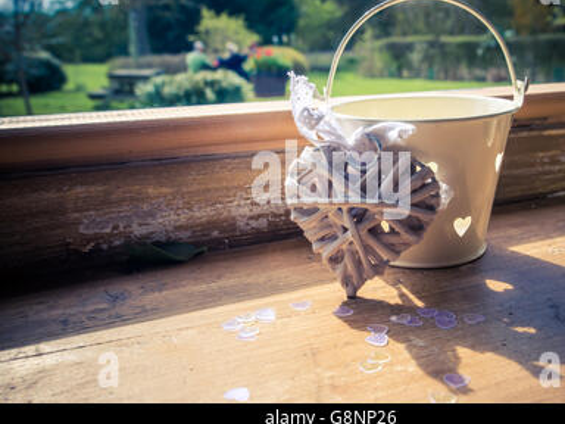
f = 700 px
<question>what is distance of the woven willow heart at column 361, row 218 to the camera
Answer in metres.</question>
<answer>roughly 0.423 metres</answer>
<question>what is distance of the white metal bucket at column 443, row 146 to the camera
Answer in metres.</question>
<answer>roughly 0.436 metres</answer>
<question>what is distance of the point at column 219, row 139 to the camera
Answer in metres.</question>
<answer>roughly 0.471 metres</answer>
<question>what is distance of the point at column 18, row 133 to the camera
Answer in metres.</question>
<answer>roughly 0.442 metres</answer>
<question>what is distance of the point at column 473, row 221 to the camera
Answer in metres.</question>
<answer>roughly 0.453 metres</answer>
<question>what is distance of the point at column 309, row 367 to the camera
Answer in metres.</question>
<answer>roughly 0.400 metres</answer>
